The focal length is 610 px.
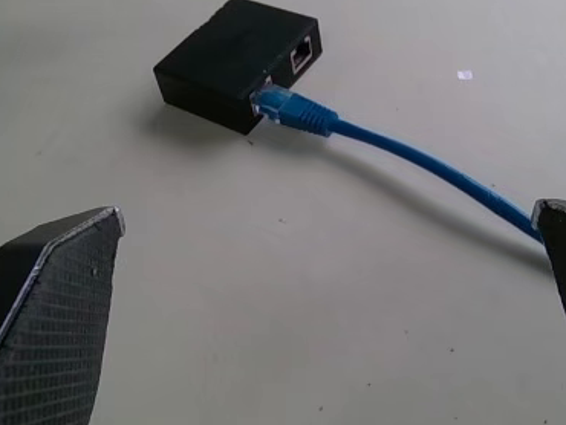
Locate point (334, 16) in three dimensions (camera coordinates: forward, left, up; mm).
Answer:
(282, -24, 93)

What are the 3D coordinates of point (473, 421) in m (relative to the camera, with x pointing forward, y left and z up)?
(0.150, -0.047, -0.051)

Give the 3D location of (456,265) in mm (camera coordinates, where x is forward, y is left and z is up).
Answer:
(187, -54, -16)

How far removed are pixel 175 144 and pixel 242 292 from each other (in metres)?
0.079

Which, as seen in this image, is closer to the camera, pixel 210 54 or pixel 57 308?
pixel 57 308

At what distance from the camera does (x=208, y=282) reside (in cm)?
19.9

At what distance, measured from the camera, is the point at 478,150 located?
0.215 meters

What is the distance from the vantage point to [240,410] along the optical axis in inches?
6.57

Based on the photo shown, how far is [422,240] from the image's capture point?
7.70 inches

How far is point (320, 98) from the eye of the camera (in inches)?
9.77

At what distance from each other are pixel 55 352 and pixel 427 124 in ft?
0.601

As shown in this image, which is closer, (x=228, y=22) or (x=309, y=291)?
(x=309, y=291)

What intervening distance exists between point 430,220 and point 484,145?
39mm

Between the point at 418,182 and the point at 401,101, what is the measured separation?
4.4cm

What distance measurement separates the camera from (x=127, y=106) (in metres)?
0.262

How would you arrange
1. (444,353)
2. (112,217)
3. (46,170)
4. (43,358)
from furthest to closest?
(46,170) → (444,353) → (112,217) → (43,358)

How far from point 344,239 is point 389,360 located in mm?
46

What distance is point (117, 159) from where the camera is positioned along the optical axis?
0.243m

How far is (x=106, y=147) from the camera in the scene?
248 mm

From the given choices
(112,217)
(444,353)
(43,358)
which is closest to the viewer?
(43,358)

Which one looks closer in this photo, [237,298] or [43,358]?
[43,358]

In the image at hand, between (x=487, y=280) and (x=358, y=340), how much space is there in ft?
0.141

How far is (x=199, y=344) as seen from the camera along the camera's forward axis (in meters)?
0.183
